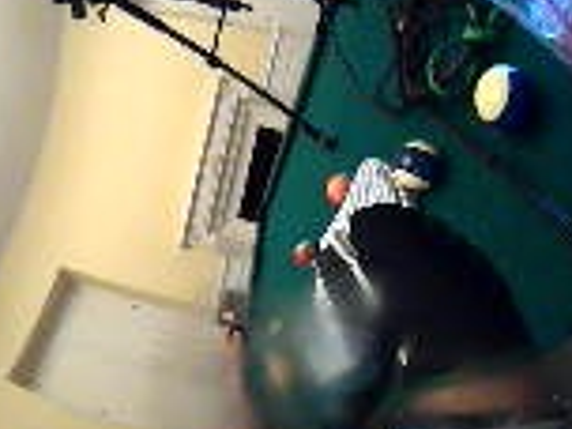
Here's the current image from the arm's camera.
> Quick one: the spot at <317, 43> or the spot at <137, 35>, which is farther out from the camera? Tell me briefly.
The spot at <137, 35> is deeper.
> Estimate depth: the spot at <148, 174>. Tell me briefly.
Looks like 10.1ft.
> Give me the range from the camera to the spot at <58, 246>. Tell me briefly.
Roughly 9.6ft.
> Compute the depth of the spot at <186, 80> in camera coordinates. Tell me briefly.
Close to 9.8ft.
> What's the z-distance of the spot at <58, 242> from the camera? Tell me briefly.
Depth: 9.6ft.
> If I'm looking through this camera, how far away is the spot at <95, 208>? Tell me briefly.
Around 9.9ft.
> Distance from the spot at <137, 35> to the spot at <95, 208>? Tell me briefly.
Close to 7.3ft.
